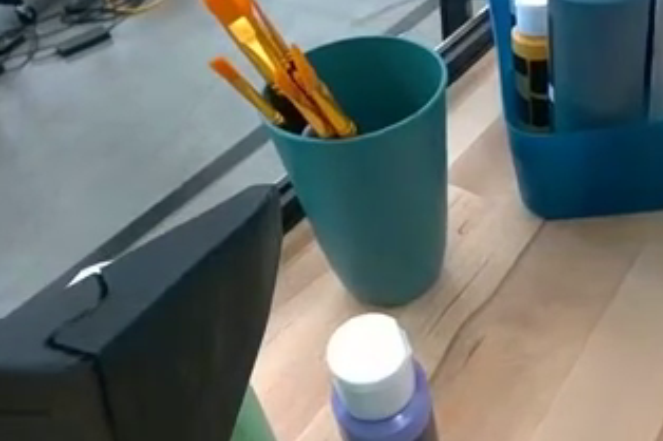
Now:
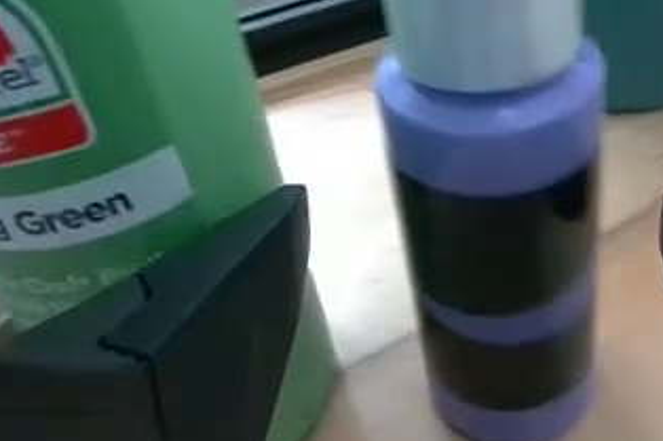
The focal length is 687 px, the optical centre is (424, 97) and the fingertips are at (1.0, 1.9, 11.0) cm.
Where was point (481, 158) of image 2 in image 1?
out of view
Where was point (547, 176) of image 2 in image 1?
[412, 439]
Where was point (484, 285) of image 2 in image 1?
out of view
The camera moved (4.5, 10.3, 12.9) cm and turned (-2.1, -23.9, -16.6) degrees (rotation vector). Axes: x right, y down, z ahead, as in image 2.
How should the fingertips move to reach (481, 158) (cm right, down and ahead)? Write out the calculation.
Match in image 1: out of view, so can't triangulate
Depth ≈ 9.1 cm
Right of the camera = (x − centre x) × depth ÷ focal length = (481 − 424) × 9.1 ÷ 687 = 0.8 cm
Down from the camera = (y − centre y) × depth ÷ focal length = (158 − 97) × 9.1 ÷ 687 = 0.8 cm
From the fingertips = (right, down, depth) − fingertips = (0.8, 0.8, 9.1) − (1.0, 1.9, 11.0) = (-0.2, -1.1, -1.9) cm
Is that point where the fingertips would close? maybe
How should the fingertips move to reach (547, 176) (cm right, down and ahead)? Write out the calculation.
Match in image 1: (412, 439)
Lens distortion: small
Without the rotation = (412, 439) rotated by (2.1, 23.9, 16.6) degrees = (605, 449)
Parallax in y = 449 − 176 = 273 px
Pixels from centre = 449 − 97 = 352 px
Depth = (focal length × move down − pixels from centre × move ahead) ÷ parallax = (687 × 10.3 − 352 × 12.9) ÷ 273 = (7076.1 − 4540.8) ÷ 273 = 2535.3 ÷ 273 = 9.3 cm
Right of the camera = (x − centre x) × depth ÷ focal length = (547 − 424) × 9.3 ÷ 687 = 1.7 cm
Down from the camera = (y − centre y) × depth ÷ focal length = (176 − 97) × 9.3 ÷ 687 = 1.1 cm
From the fingertips = (right, down, depth) − fingertips = (1.7, 1.1, 9.3) − (1.0, 1.9, 11.0) = (0.7, -0.8, -1.7) cm
Is that point where the fingertips would close? maybe
